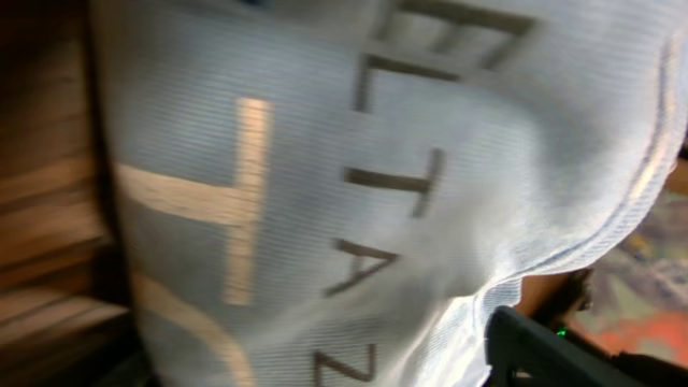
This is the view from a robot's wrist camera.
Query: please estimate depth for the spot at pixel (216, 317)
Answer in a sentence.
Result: In this image, the depth of the spot at pixel (216, 317) is roughly 0.074 m.
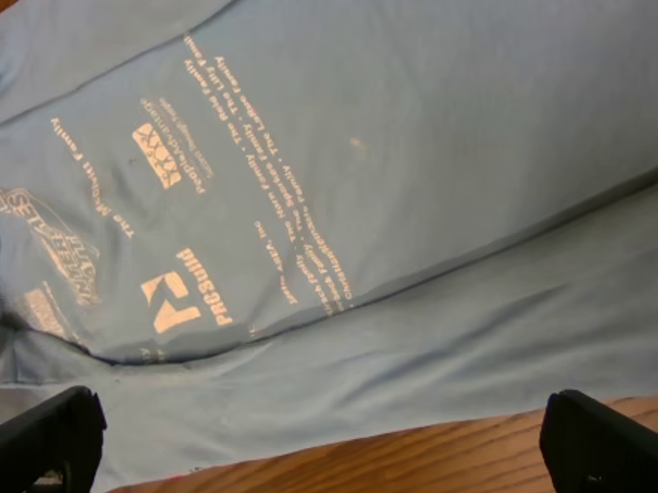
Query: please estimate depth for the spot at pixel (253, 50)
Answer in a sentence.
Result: In this image, the depth of the spot at pixel (253, 50) is roughly 0.248 m.
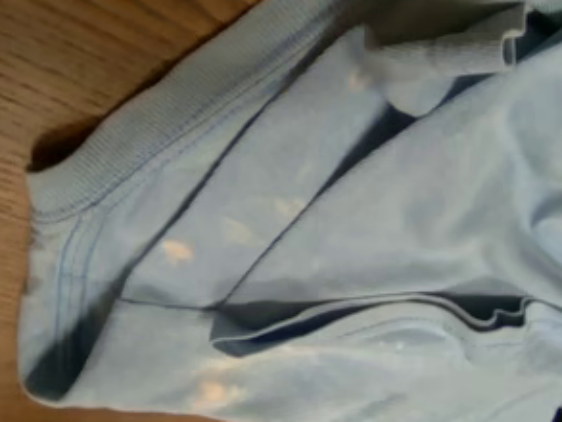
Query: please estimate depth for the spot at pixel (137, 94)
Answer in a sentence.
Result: In this image, the depth of the spot at pixel (137, 94) is roughly 0.181 m.
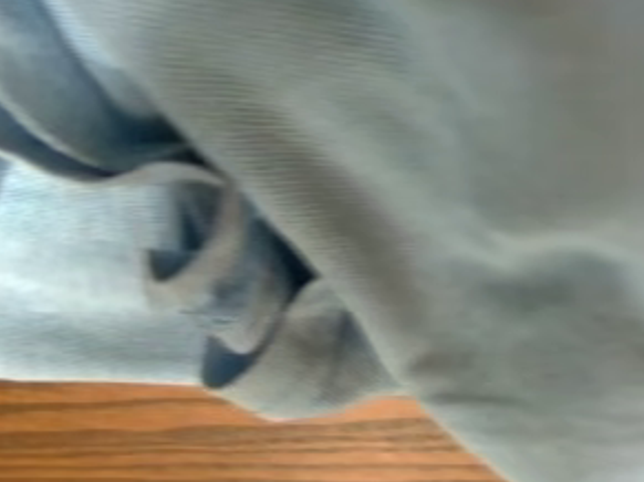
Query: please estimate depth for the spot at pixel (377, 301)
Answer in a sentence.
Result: In this image, the depth of the spot at pixel (377, 301) is roughly 0.124 m.
